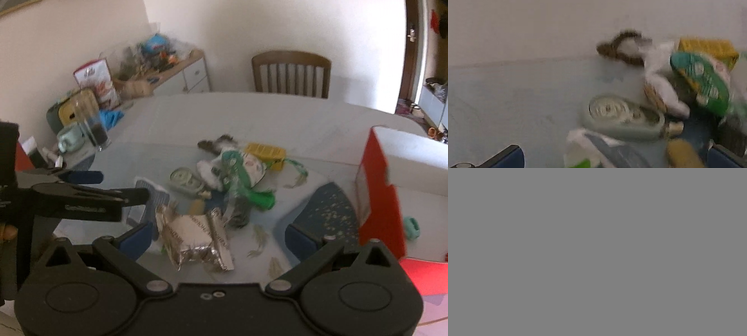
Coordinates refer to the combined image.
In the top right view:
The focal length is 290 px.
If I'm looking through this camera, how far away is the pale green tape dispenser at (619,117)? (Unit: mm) Approximately 274 millimeters.
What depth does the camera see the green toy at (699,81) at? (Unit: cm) Approximately 28.6 centimeters.
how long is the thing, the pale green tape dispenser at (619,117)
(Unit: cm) Approximately 9.1 centimeters.
